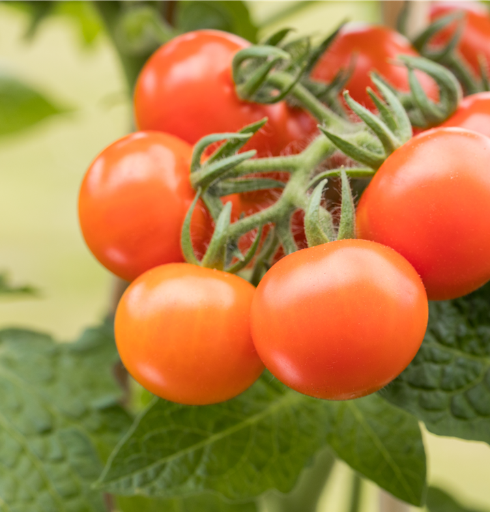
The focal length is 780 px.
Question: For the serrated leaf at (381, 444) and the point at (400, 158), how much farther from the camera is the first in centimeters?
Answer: 4.7 cm

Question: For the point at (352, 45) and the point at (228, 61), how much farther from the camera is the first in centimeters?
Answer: 2.2 cm

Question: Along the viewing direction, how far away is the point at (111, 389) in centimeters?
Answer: 18.7 cm

